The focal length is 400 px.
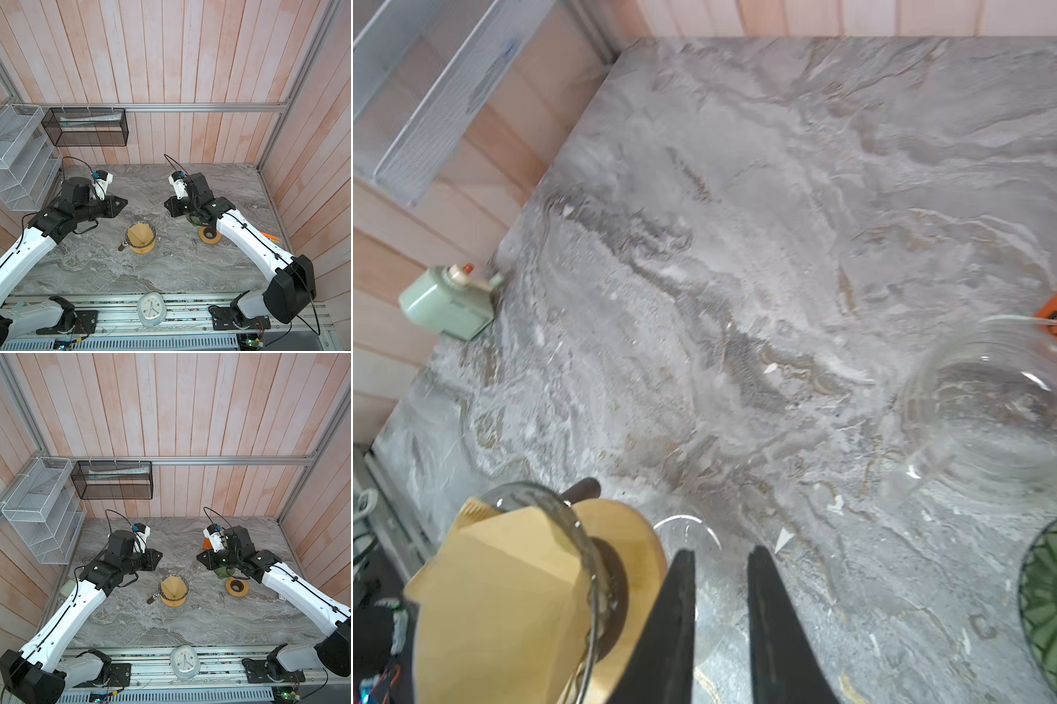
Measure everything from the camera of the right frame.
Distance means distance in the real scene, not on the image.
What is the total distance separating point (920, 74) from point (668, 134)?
0.303 metres

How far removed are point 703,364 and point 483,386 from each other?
1.015 feet

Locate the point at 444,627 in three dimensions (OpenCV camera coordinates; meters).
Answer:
(-0.117, 0.116, 0.184)

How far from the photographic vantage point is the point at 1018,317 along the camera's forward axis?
28.2cm

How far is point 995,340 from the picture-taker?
286 millimetres

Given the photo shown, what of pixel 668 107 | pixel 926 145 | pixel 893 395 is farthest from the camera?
pixel 668 107

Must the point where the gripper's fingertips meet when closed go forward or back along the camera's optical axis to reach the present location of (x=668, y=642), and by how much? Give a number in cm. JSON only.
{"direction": "back", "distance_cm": 2.8}

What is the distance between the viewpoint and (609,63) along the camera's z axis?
696 millimetres

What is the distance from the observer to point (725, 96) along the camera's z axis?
503 mm

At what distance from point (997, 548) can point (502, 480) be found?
0.460m

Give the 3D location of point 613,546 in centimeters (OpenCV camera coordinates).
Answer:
(-5.2, 10.5, 23.0)

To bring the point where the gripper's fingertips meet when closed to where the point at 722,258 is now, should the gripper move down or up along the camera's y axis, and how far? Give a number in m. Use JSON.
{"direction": "up", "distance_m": 0.143}

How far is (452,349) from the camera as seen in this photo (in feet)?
1.870

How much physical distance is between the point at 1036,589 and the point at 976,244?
23.6 cm

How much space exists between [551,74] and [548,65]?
0.44 inches

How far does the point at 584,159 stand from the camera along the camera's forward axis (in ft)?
1.932

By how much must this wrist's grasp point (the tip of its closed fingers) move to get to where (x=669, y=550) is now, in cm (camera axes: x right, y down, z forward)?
(-3.3, 11.1, 24.7)

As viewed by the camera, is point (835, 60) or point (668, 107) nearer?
point (835, 60)

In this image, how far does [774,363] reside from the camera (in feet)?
1.166

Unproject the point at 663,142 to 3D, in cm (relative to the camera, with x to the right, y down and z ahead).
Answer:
(-5.4, -26.2, 52.4)

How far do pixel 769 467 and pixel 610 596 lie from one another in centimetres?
15.9

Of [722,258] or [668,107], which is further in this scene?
[668,107]

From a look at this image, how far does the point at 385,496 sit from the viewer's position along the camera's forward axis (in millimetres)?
535

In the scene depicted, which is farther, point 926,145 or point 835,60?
point 835,60

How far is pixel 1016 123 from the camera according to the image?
0.330 meters

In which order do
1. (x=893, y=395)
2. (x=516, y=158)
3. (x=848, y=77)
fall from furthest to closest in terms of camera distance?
(x=516, y=158), (x=848, y=77), (x=893, y=395)

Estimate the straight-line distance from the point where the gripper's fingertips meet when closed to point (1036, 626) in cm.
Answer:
19.8
